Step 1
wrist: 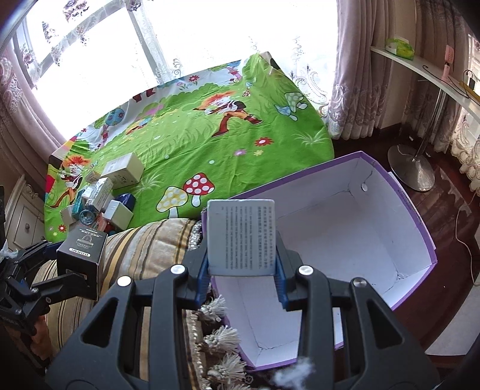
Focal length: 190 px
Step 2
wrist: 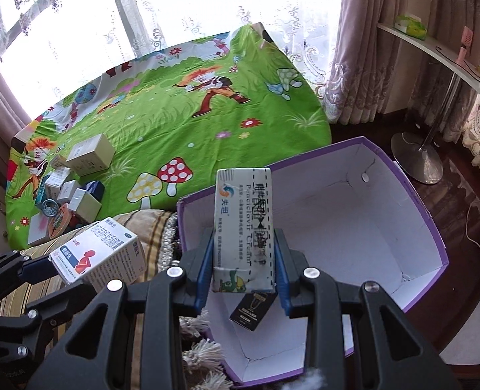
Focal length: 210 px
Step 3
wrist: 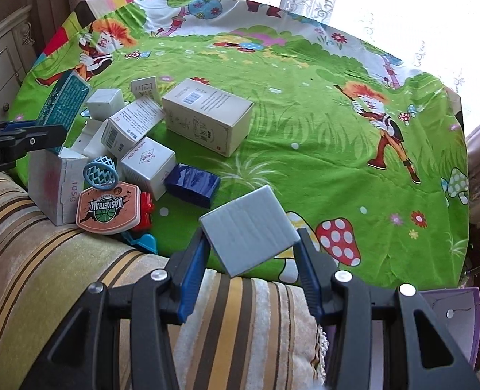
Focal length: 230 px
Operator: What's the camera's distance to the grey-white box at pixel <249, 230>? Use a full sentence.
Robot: The distance between the lens and the grey-white box at pixel <249, 230> is 10.7cm.
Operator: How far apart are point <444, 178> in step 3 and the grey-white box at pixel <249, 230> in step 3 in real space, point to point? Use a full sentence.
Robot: Measured in 3D, the distance from point <444, 178> in step 3 to the grey-white box at pixel <249, 230> in step 3 is 38.4cm.
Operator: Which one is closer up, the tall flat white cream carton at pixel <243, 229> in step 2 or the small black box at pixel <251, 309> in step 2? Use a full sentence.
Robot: Weighing the tall flat white cream carton at pixel <243, 229> in step 2 against the small black box at pixel <251, 309> in step 2 for camera distance, the nearer is the tall flat white cream carton.
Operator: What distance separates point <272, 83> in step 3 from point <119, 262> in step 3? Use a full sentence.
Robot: The 3D distance between point <272, 83> in step 3 and point <119, 262> in step 3 comes to 35.0cm.
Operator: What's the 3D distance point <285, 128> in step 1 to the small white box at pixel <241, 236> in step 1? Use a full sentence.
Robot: Point <285, 128> in step 1 and the small white box at pixel <241, 236> in step 1 sit about 31.0cm from each other.
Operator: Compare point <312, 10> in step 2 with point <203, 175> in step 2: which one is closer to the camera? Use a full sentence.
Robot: Of point <312, 10> in step 2 and point <203, 175> in step 2, nearest the camera position is point <203, 175> in step 2.
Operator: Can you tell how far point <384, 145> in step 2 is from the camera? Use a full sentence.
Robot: The range from the camera to point <384, 145> in step 2 is 99.5cm.
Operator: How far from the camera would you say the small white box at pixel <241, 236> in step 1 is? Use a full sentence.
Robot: The distance from the camera to the small white box at pixel <241, 236> in step 1 comes out to 9.0cm.
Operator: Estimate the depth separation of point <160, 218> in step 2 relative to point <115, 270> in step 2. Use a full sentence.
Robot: With point <115, 270> in step 2 set to zero depth, point <160, 218> in step 2 sits at 13.2cm.
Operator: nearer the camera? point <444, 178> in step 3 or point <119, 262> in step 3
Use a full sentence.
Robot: Measured from the camera, the closer of point <444, 178> in step 3 and point <119, 262> in step 3 is point <119, 262> in step 3.
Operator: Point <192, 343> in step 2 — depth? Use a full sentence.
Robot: Point <192, 343> in step 2 has a depth from the camera of 14.9cm.
